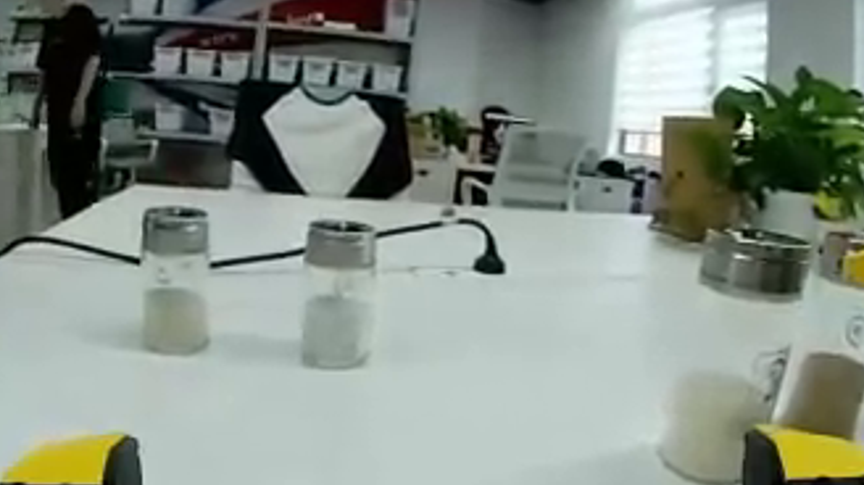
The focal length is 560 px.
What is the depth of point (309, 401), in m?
0.281
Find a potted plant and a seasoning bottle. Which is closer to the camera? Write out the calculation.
Potted plant: at (802, 156), depth: about 80.5 cm
Seasoning bottle: at (338, 314), depth: about 32.5 cm
Comparison: 32.5 < 80.5
Closer to the camera: seasoning bottle
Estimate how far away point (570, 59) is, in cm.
485.7
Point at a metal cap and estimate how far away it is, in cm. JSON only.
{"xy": [749, 262], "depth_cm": 21.3}
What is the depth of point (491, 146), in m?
3.285
